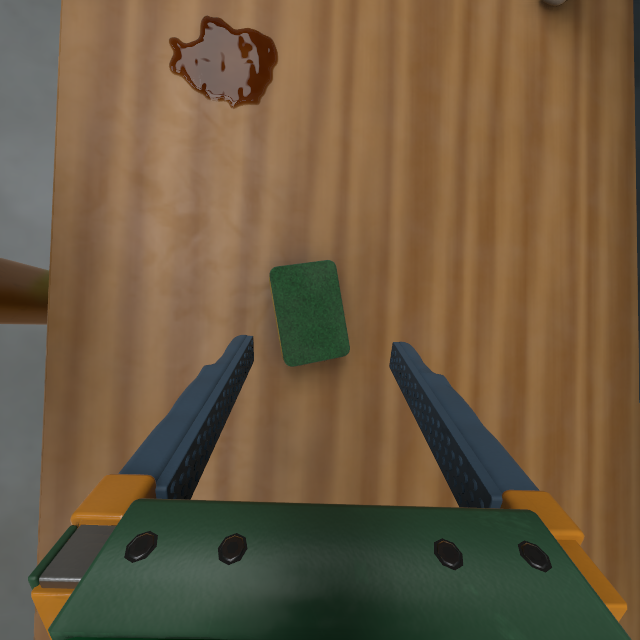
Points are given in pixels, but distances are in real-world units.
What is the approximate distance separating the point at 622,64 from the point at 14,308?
101.4cm

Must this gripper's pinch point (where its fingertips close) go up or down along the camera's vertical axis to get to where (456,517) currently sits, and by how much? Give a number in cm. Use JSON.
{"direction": "down", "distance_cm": 2.0}

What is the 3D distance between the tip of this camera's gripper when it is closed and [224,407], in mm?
69

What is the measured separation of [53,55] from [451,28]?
4.705 ft

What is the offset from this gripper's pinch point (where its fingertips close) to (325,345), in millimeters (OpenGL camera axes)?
(4, -6, -100)

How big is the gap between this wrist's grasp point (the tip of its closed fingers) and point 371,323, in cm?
15.4

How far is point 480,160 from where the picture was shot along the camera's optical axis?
13.50 inches

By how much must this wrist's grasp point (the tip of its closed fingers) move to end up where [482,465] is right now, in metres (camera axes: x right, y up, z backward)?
(0.045, -0.023, 0.086)

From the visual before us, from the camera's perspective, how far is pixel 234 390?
125 millimetres

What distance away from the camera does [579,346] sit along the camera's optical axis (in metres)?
0.36

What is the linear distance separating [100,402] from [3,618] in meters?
1.44

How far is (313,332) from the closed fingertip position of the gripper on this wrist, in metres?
0.10

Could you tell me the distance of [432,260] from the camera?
12.87 inches

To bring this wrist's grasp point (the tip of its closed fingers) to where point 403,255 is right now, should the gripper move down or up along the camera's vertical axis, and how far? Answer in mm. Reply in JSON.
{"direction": "up", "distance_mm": 92}

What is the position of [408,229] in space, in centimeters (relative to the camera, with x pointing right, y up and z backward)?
(10.1, 10.4, -32.2)

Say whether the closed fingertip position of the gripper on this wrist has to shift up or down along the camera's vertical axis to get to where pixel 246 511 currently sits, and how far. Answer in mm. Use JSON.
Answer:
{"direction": "down", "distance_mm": 18}

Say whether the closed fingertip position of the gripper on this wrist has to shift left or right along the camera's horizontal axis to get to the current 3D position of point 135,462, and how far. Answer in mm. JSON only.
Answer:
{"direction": "left", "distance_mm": 51}

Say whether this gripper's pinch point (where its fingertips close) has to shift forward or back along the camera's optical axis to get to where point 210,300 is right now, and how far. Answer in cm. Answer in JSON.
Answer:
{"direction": "forward", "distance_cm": 11.1}

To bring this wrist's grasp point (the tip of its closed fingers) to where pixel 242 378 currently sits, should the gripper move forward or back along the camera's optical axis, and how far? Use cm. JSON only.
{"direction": "back", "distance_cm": 2.9}

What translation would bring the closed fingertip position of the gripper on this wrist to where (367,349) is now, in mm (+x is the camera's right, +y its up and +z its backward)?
(51, -14, -142)
